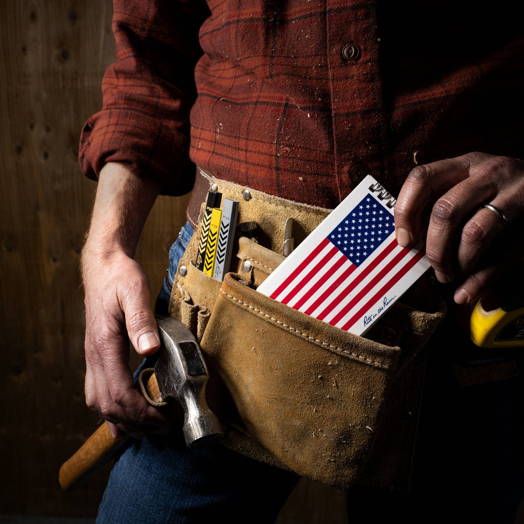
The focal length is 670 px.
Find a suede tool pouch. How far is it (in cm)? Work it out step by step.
Position in the image: (288, 373)
Edges: (183, 261), (370, 450)
Apparent size = √((370 - 183)² + (450 - 261)²) = 266 px
True size ≈ 20.0 cm
Depth = focal length · true size / apparent size = 670 · 20.0 / 266 = 50.4 cm
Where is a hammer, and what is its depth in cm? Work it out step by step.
Position in the image: (159, 388)
Edges: (68, 491), (203, 360)
Apparent size = √((203 - 68)² + (491 - 360)²) = 188 px
True size ≈ 14.8 cm
Depth = focal length · true size / apparent size = 670 · 14.8 / 188 = 52.7 cm
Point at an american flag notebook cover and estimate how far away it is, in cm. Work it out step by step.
Position in the image: (349, 264)
Edges: (297, 309), (393, 224)
Apparent size = √((393 - 297)² + (309 - 224)²) = 128 px
True size ≈ 9.5 cm
Depth = focal length · true size / apparent size = 670 · 9.5 / 128 = 49.7 cm
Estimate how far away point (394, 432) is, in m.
0.534
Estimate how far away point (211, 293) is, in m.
0.550
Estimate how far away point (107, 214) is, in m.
0.635
